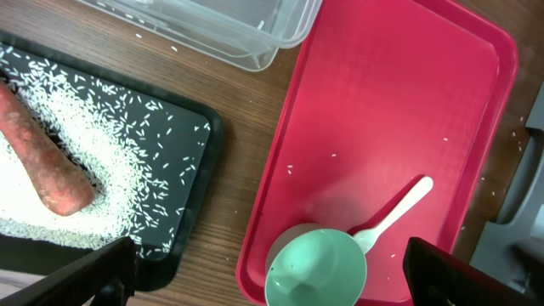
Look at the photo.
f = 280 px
How much space is there between your fingertips and the black tray at <29, 256> in cm? Answer in JSON.
Answer: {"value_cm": 27.5}
gripper has to go left to reach the red tray at <405, 75>? Answer in JSON.
Answer: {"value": false}
Which one, up or down in the camera frame, makes the tool point straight at the red tray at <405, 75>? Answer in JSON.
Answer: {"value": "up"}
Guess how far the red tray at <405, 75> is from the lens. Report lengths in cm. Answer in JSON.
Answer: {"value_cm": 34.0}
